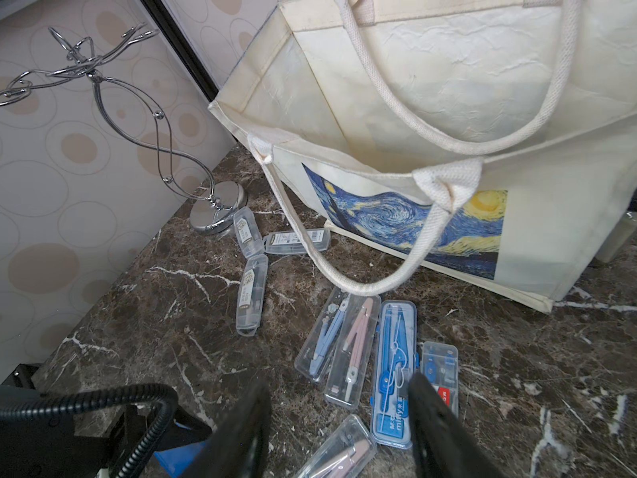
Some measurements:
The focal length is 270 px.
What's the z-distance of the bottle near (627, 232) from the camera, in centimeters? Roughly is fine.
About 27 centimeters from the camera.
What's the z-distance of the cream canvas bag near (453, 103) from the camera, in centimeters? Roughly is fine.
About 29 centimeters from the camera.
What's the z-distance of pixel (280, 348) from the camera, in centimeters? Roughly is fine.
About 41 centimeters from the camera.
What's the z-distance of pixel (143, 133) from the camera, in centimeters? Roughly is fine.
About 70 centimeters from the camera.
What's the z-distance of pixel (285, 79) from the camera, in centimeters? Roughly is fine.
About 33 centimeters from the camera.
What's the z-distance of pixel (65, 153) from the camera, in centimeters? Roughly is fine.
About 60 centimeters from the camera.
